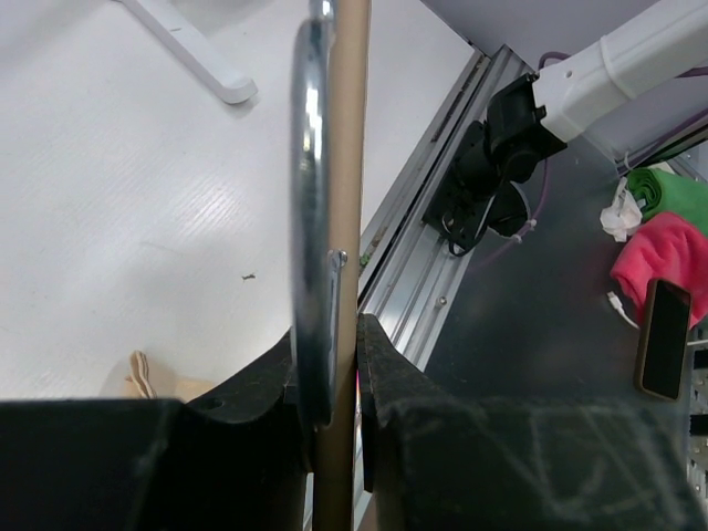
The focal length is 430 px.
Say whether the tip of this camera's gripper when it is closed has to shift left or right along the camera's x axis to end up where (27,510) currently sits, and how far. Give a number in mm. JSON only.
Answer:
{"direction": "left", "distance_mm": 17}

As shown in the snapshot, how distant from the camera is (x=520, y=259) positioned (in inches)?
22.59

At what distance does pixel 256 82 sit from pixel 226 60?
0.040m

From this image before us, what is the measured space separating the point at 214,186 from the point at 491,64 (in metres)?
0.507

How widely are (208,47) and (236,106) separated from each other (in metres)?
0.064

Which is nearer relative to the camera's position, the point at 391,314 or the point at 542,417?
the point at 542,417

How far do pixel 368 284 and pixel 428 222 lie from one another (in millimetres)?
118

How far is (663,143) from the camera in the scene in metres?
0.689

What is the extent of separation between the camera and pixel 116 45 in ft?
1.377

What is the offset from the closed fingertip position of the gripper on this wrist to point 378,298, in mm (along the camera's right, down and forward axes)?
(29, 12, 313)

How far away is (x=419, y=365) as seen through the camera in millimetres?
458

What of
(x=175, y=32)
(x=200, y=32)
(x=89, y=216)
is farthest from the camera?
(x=200, y=32)

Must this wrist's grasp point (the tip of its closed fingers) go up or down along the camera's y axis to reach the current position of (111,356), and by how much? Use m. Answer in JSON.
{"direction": "down", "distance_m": 0.051}

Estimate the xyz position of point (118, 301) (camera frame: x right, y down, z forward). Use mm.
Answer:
(-195, 24, 352)

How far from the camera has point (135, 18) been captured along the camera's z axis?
437mm

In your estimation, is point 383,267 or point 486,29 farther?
point 486,29

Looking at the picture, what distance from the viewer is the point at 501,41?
702mm

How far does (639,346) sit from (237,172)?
23.12 inches

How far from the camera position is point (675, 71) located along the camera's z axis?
0.358 meters

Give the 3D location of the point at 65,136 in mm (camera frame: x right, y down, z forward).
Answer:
(-254, -118, 373)

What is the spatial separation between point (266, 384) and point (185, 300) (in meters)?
0.319

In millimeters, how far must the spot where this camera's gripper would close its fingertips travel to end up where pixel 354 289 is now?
45

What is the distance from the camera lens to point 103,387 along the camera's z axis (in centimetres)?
32.9

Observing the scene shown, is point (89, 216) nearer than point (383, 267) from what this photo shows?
Yes

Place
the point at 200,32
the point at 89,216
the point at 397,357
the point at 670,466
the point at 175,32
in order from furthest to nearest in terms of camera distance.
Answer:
the point at 200,32
the point at 175,32
the point at 89,216
the point at 397,357
the point at 670,466

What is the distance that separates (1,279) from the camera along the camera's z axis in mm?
322

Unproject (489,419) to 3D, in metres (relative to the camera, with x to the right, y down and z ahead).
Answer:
(0.010, 0.011, 0.033)
